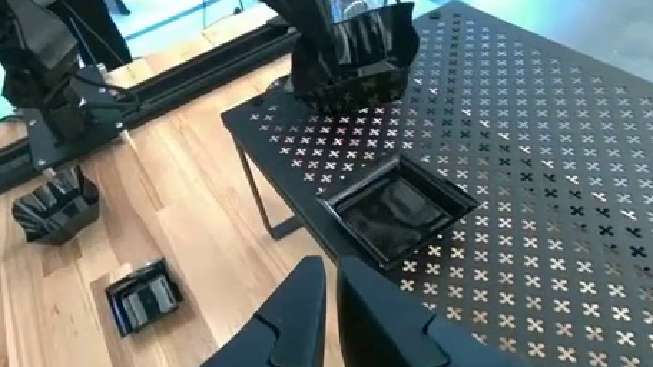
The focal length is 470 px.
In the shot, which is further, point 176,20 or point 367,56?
point 176,20

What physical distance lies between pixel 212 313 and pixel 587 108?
0.328 metres

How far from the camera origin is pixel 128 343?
15.59 inches

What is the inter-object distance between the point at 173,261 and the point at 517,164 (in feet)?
1.078

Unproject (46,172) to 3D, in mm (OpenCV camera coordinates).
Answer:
(-356, -14, 561)

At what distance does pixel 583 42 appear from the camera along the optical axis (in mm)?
2100

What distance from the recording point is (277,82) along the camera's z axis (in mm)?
371

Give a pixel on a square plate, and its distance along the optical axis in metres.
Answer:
(400, 212), 0.256 metres

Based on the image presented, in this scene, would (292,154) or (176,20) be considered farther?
(176,20)

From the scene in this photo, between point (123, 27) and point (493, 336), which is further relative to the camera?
point (123, 27)

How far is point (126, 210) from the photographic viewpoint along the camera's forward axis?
512mm

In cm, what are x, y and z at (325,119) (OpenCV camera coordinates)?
(-0.1, -4.5, 33.1)

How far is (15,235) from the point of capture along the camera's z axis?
507 mm

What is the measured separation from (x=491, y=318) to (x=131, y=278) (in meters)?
0.339

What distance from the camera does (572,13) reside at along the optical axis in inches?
89.37

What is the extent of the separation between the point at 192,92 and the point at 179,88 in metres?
0.019

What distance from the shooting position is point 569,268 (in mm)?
225

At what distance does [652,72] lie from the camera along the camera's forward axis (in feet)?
6.246
